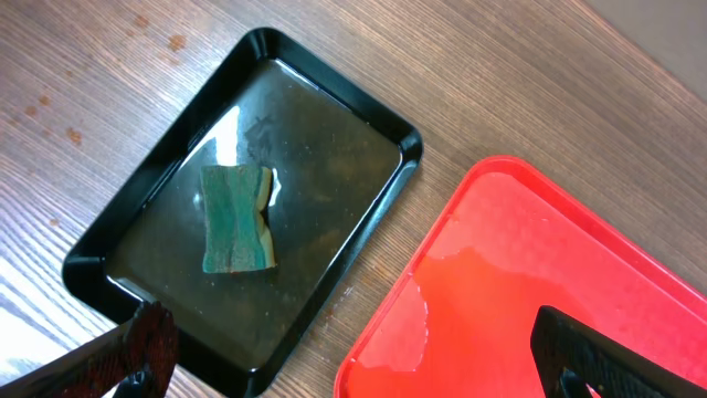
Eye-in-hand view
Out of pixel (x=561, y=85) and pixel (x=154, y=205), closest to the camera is pixel (x=154, y=205).
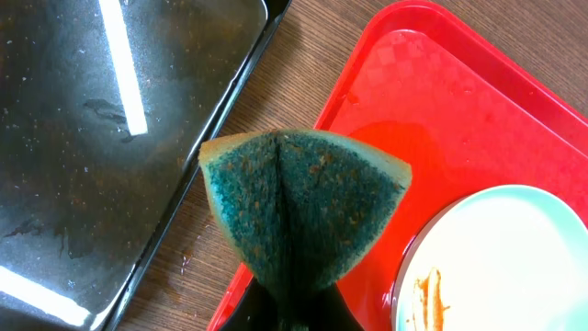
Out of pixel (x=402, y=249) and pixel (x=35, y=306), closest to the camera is pixel (x=35, y=306).
